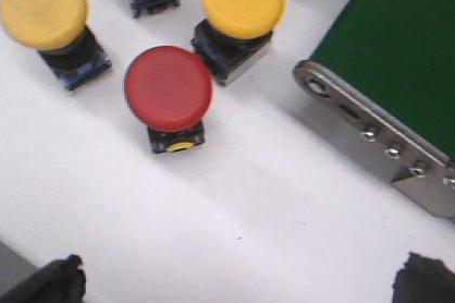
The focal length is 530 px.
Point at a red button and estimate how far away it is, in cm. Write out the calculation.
Position in the image: (167, 80)
Edge pixels: (124, 88), (211, 88)
Size in the image = 211 - 124 = 87 px
Real size ≈ 3.7 cm
Depth = focal length · real size / size in the image = 530 · 3.7 / 87 = 22.5 cm
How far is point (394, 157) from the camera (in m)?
0.258
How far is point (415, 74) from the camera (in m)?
0.250
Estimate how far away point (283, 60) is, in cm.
31.9
